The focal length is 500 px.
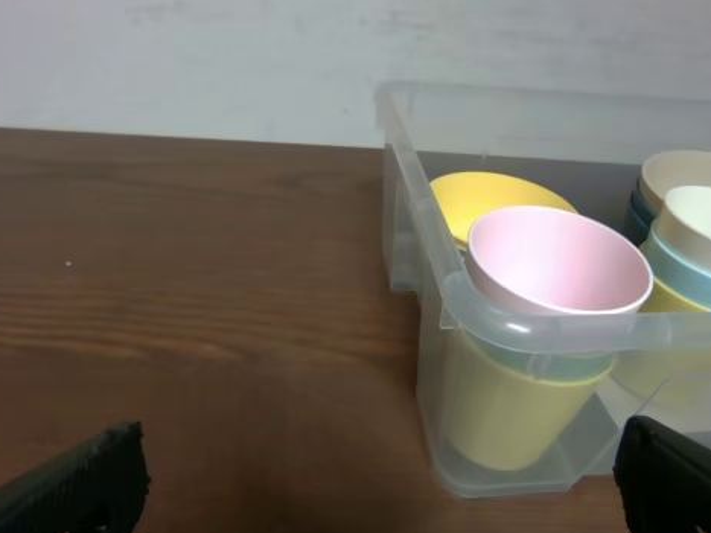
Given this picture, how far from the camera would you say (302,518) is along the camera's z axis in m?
0.244

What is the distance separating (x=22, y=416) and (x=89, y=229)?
7.58 inches

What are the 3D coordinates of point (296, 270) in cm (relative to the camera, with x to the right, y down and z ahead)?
(-4.8, 0.3, 40.4)

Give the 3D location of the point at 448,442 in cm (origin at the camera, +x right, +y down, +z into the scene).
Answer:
(4.7, 8.9, 24.7)

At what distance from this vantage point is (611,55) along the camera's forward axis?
0.546 m

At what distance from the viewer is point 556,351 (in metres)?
0.165

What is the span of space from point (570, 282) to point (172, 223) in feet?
1.122

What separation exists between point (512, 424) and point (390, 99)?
0.746ft

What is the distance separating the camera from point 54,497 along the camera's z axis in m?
0.070

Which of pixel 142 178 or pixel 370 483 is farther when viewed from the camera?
pixel 142 178

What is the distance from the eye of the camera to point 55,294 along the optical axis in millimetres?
362

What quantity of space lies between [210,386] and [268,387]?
3.5 centimetres

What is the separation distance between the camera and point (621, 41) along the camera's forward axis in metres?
0.538

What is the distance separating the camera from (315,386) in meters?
0.310

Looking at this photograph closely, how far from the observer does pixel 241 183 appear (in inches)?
20.07

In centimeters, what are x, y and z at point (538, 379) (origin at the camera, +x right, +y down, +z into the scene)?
(7.4, 4.6, 19.6)

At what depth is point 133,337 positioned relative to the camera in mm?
334

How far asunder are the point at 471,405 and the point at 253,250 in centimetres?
25.5

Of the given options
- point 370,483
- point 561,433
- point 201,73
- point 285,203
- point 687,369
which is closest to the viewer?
point 687,369

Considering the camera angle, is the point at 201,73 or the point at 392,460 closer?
the point at 392,460

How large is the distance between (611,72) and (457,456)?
505 mm

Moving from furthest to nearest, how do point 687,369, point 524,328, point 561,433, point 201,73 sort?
point 201,73 → point 561,433 → point 687,369 → point 524,328
